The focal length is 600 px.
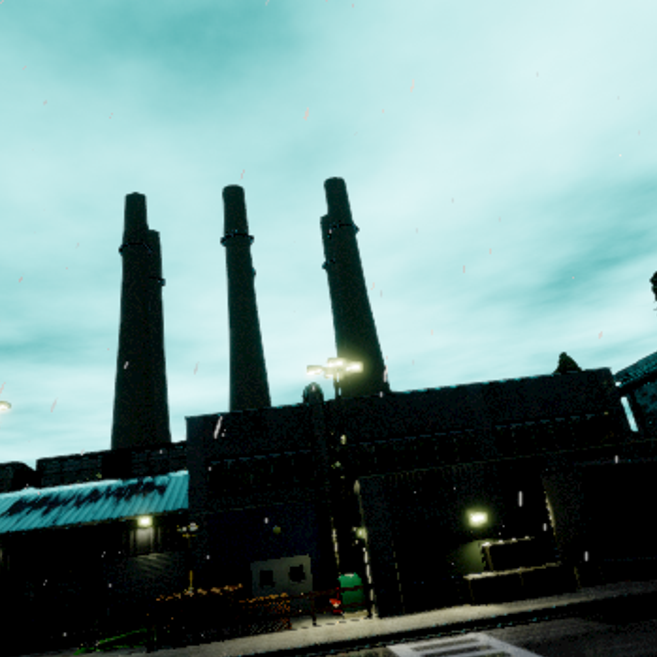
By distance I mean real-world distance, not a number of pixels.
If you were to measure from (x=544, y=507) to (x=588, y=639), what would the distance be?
1009 cm

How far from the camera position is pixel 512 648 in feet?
55.8

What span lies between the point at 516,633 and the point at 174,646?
12.8 m

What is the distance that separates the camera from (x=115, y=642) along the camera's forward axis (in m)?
28.1

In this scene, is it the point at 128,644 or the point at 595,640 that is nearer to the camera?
the point at 595,640

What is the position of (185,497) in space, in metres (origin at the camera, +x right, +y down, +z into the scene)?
(-8.33, 9.34, 36.06)

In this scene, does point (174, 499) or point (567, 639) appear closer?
point (567, 639)

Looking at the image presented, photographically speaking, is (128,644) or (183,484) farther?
(183,484)

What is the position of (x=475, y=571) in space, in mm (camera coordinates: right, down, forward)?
(5694, 9293, 25791)

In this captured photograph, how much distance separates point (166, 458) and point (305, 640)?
82.0ft

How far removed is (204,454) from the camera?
3384 centimetres

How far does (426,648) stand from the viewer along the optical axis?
18738mm

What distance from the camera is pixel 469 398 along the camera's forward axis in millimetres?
35995

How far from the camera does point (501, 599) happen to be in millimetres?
24313

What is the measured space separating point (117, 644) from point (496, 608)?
16.5m

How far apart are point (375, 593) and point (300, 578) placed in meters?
8.69

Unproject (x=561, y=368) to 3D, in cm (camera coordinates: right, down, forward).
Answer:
(2153, 315, 5812)

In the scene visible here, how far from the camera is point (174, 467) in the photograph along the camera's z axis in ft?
144

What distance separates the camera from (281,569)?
32712 millimetres

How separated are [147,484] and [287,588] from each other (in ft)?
39.1

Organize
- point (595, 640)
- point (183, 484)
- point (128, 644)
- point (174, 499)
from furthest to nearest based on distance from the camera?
point (183, 484) → point (174, 499) → point (128, 644) → point (595, 640)

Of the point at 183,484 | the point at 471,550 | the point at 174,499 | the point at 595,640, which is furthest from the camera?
the point at 183,484

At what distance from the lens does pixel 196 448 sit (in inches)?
1335
